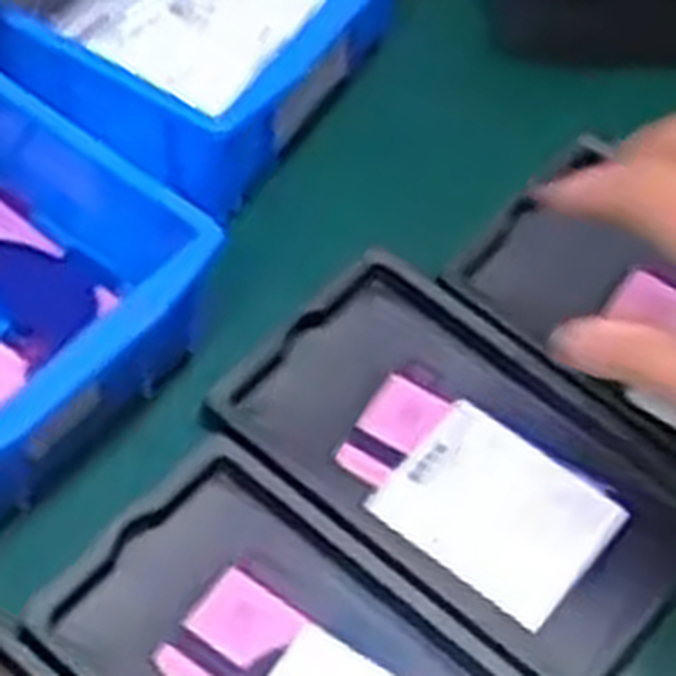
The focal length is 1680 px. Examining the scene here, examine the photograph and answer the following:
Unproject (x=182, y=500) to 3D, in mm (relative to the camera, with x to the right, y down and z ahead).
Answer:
(-51, 53, 553)

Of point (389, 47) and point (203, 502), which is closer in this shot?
point (203, 502)

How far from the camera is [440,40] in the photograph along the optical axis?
68.5 centimetres

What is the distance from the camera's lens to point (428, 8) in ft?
2.21

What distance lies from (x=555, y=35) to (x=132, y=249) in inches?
7.74

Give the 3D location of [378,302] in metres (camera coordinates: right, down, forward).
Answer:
(0.015, -0.013, 0.606)

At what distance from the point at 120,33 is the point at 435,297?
168 millimetres

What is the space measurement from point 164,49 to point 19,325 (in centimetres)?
15.6

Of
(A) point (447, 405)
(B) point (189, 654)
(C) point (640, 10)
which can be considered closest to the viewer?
(B) point (189, 654)

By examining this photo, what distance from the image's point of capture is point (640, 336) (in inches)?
19.84

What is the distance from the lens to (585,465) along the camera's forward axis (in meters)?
0.58

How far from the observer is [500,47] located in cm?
68.3

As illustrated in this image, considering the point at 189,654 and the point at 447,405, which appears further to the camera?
the point at 447,405

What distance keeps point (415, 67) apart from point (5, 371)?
0.798 ft

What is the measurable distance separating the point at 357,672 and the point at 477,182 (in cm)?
27.5

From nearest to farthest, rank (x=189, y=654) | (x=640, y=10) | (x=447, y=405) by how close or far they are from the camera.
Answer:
(x=189, y=654) → (x=447, y=405) → (x=640, y=10)

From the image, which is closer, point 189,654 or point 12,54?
point 189,654

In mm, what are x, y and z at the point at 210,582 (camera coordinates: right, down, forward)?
(-41, 79, 546)

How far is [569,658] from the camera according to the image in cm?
52.9

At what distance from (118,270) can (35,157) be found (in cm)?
5.1

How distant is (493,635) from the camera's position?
53.4 cm

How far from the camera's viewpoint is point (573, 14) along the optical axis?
0.66 metres

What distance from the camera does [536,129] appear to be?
71.4 centimetres
